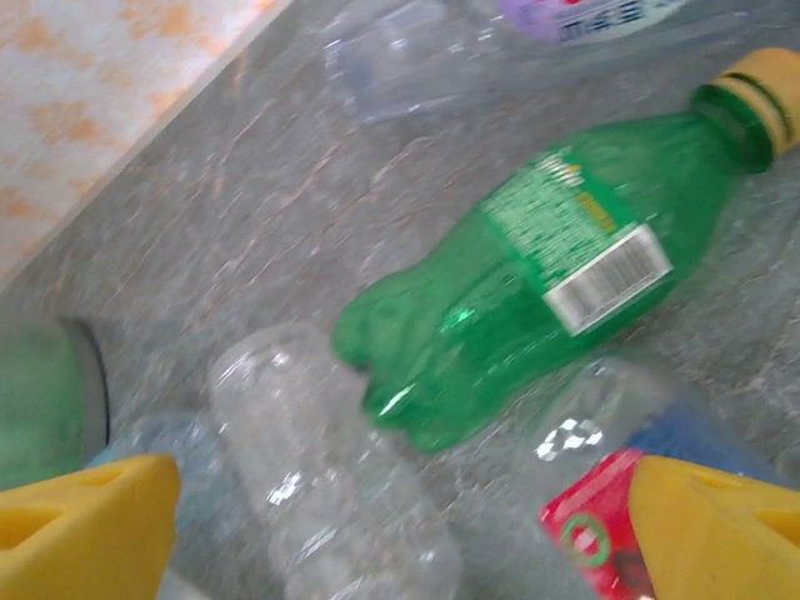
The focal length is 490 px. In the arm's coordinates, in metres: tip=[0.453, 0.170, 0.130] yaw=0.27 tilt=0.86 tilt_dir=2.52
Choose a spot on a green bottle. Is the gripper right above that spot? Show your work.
Green bottle: at (538, 288)
Where the gripper would land: (526, 448)
Offset right in the picture ≈ 0.009 m
Offset up in the picture ≈ 0.044 m
Picture right, in the arm's axes = (cos(yaw), sin(yaw)) = (cos(0.27), sin(0.27)) = (0.964, 0.267)
Picture up, in the arm's axes = (-sin(yaw), cos(yaw)) = (-0.267, 0.964)
Move = offset right · picture right + offset up · picture up = 0.009 · (0.964, 0.267) + 0.044 · (-0.267, 0.964) = (-0.003, 0.045) m
Target = tip + move = (0.453, 0.170) + (-0.003, 0.045) = (0.450, 0.215) m
Length of the move = √((-0.003)² + 0.045²) = 0.045 m
Lined up (within 0.02 m)? 0.045 ≥ 0.02, so no
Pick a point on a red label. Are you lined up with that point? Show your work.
Red label: at (600, 530)
Where the gripper would land: (526, 448)
Offset right in the picture ≈ 0.020 m
Offset up in the picture ≈ -0.019 m
Picture right, in the arm's axes = (cos(yaw), sin(yaw)) = (cos(0.27), sin(0.27)) = (0.964, 0.267)
Picture up, in the arm's axes = (-sin(yaw), cos(yaw)) = (-0.267, 0.964)
Move = offset right · picture right + offset up · picture up = 0.020 · (0.964, 0.267) + (-0.019) · (-0.267, 0.964) = (0.024, -0.013) m
Target = tip + move = (0.453, 0.170) + (0.024, -0.013) = (0.477, 0.157) m
Length of the move = √(0.024² + (-0.013)²) = 0.027 m
Lined up (within 0.02 m)? 0.027 ≥ 0.02, so no
